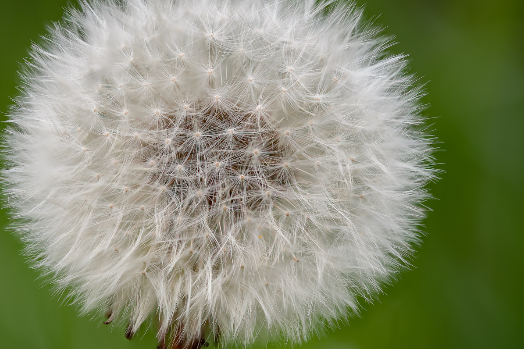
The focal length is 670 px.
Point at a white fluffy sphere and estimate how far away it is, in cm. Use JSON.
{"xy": [215, 155], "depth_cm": 6.6}
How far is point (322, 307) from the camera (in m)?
0.070
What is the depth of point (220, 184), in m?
0.065
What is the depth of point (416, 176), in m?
0.077
